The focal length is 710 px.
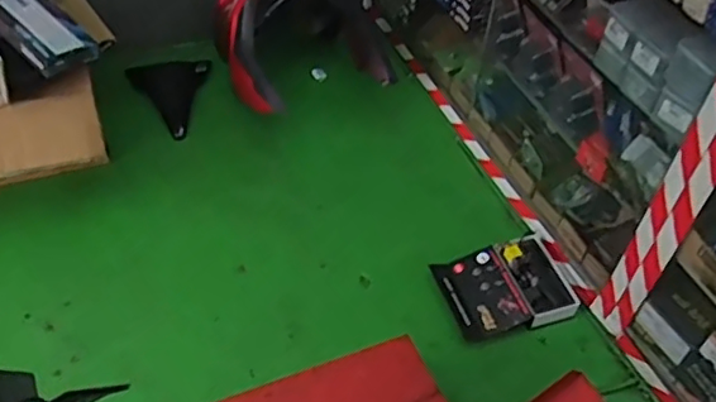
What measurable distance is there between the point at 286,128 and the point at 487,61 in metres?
0.639

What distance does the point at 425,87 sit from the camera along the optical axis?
7.185 feet

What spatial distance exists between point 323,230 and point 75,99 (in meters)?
0.696

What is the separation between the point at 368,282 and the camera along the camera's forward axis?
1727 millimetres

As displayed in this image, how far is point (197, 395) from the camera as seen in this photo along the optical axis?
1535 mm

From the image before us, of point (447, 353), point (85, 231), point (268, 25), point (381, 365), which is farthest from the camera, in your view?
point (268, 25)

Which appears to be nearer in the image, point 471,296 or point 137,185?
point 471,296

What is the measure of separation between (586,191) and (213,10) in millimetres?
1261

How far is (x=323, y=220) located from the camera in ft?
6.248

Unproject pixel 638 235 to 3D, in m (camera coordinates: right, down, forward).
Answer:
(0.578, 0.072, 1.462)

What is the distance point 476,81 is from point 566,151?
13.14 inches

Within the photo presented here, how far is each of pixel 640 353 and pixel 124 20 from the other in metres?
1.692

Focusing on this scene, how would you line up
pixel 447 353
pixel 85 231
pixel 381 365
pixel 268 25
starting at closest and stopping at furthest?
1. pixel 381 365
2. pixel 447 353
3. pixel 85 231
4. pixel 268 25

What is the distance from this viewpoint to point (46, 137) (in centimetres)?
165.0

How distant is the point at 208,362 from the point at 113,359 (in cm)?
20.5

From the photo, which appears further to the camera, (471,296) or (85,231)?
(85,231)

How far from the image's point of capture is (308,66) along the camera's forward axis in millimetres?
2234

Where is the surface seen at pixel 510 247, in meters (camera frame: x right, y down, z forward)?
(0.365, 0.111, 1.696)

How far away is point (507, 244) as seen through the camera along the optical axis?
1.696m

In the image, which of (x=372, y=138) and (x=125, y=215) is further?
(x=372, y=138)

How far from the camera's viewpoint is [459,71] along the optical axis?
6.623 feet

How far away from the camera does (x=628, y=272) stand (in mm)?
1506

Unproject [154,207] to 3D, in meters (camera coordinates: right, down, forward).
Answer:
(-0.538, 0.018, 1.877)
